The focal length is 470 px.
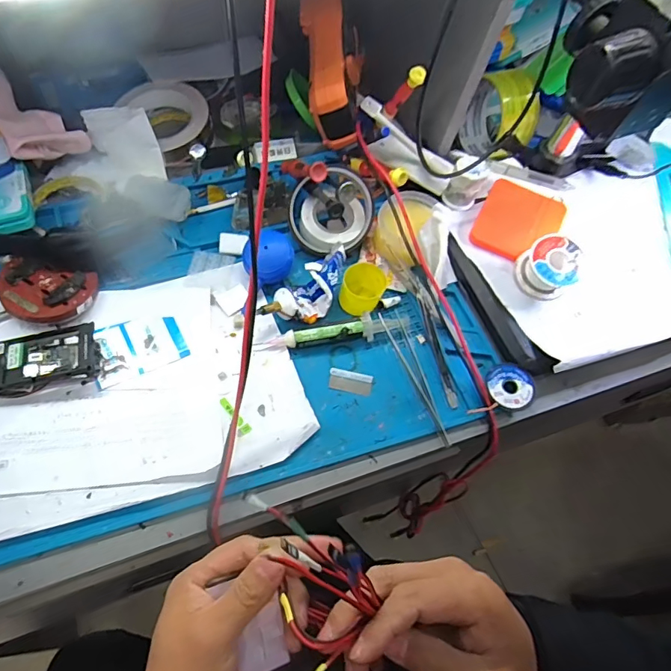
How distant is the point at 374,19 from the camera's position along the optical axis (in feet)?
1.942

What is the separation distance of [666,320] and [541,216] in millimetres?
158

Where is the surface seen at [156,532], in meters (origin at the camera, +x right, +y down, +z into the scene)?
(-0.142, 0.156, 0.342)

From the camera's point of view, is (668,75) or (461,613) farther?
(668,75)

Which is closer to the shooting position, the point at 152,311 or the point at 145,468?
the point at 145,468

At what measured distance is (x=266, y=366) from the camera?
0.431m

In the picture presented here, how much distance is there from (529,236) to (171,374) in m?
0.386

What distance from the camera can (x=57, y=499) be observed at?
0.331 meters

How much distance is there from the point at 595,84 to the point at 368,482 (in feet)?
1.251

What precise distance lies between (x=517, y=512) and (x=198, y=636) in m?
1.196

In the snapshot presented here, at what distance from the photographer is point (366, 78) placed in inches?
24.83

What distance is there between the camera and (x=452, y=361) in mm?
467

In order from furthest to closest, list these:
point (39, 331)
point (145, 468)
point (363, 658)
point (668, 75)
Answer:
point (668, 75), point (39, 331), point (145, 468), point (363, 658)

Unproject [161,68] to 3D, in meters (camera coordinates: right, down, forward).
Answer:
(-0.209, -0.309, 0.558)

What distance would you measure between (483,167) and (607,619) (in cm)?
40.0

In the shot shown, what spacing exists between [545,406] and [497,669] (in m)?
0.271

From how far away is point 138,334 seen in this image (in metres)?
0.421

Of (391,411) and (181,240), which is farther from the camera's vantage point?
(181,240)

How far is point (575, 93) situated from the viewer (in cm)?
46.7

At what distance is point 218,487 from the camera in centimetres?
35.4

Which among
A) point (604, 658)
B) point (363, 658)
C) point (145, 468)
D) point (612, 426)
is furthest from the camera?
point (612, 426)

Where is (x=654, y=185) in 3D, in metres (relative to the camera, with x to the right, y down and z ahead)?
(0.344, -0.161, 0.607)

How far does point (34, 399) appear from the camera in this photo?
14.52 inches
